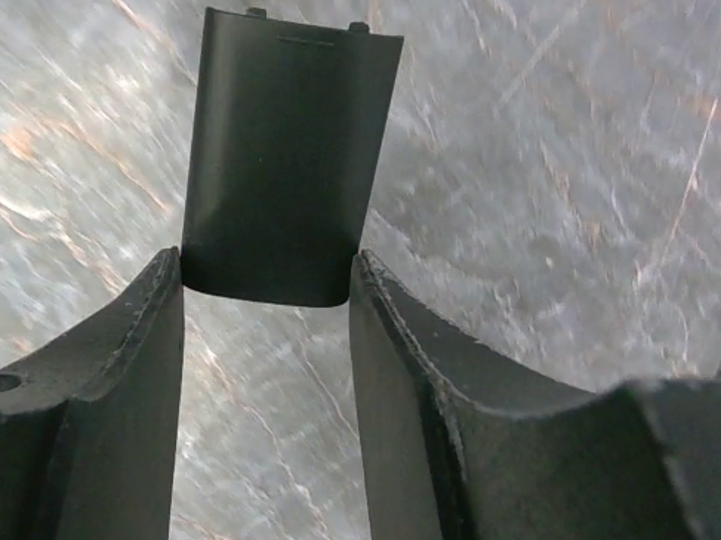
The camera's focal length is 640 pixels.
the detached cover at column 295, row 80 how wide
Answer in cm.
3.8 centimeters

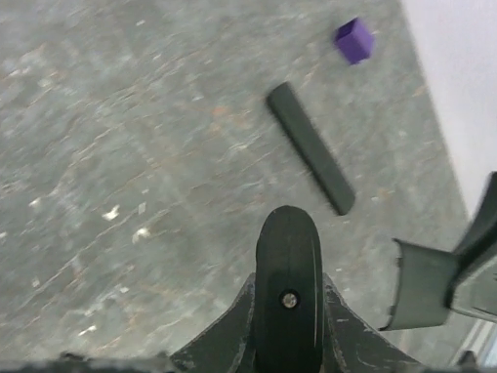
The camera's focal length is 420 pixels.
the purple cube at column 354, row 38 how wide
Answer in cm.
4.1 centimeters

